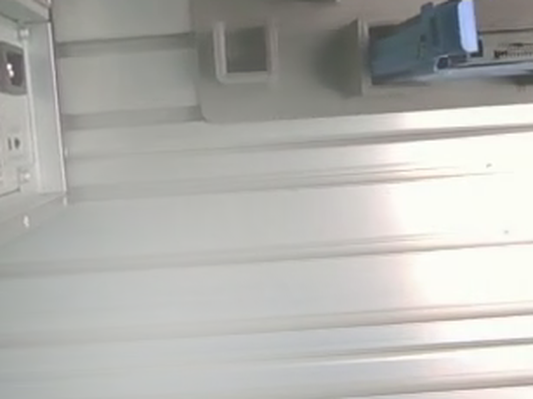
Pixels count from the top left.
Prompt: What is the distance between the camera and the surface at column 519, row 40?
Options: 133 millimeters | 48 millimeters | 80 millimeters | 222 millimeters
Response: 222 millimeters

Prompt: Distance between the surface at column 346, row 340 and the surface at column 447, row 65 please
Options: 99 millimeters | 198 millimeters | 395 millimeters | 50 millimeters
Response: 198 millimeters

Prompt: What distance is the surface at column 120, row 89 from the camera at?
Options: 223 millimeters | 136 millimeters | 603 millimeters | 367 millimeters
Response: 367 millimeters

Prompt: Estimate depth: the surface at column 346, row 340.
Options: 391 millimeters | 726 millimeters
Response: 391 millimeters

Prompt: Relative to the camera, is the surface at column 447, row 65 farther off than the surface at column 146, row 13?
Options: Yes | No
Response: No

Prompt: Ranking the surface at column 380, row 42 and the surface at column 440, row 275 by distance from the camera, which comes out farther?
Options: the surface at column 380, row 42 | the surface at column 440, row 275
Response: the surface at column 440, row 275

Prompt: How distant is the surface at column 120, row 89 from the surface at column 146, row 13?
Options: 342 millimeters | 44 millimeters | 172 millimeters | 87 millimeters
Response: 44 millimeters

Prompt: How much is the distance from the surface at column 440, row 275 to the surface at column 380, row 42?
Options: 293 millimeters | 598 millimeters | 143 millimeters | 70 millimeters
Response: 143 millimeters

